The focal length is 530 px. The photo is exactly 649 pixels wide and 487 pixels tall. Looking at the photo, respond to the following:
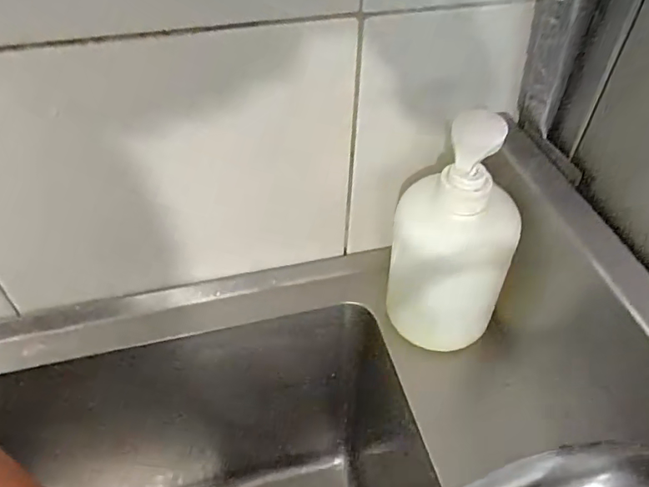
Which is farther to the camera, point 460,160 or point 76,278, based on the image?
point 76,278

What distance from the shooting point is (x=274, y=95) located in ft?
1.113

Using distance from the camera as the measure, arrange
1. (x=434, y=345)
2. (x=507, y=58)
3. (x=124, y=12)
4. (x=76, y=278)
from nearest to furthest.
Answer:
1. (x=124, y=12)
2. (x=507, y=58)
3. (x=434, y=345)
4. (x=76, y=278)

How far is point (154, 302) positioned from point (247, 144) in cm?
18.1

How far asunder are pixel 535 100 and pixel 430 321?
185mm

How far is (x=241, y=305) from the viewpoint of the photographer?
1.609ft

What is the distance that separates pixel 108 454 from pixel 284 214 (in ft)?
1.170

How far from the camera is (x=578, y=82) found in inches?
14.27

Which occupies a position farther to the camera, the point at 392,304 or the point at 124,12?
the point at 392,304

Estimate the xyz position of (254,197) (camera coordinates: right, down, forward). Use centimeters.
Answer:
(-6.3, -4.2, 47.7)

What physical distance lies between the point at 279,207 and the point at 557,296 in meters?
0.253

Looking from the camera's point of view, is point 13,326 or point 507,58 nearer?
point 507,58

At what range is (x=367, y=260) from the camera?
51.4 centimetres

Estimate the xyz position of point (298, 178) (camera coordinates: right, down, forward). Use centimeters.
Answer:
(-2.2, -5.6, 45.0)

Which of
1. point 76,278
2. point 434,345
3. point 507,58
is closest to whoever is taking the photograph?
point 507,58

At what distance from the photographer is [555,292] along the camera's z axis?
437 millimetres

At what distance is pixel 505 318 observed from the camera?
1.533 feet

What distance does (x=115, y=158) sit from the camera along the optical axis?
16.99 inches

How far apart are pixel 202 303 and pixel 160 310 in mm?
37

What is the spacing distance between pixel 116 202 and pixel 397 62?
0.280 metres

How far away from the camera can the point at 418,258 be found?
1.288ft

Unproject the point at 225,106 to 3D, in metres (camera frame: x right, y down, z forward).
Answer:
(-0.066, -0.092, 0.354)

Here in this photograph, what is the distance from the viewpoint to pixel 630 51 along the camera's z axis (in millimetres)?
334
